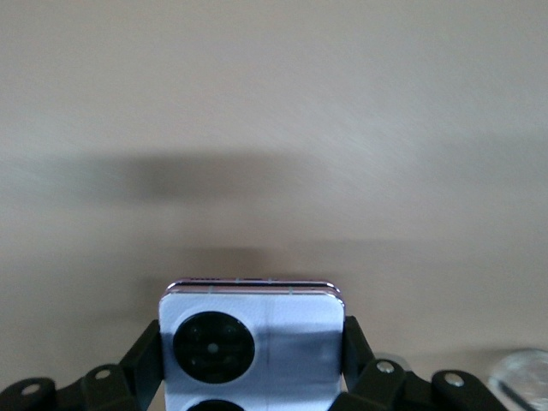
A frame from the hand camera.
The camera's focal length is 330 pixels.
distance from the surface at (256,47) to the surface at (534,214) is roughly 8.2 in
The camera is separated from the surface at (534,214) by 8.4 in.
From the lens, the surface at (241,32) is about 7.8 in away.
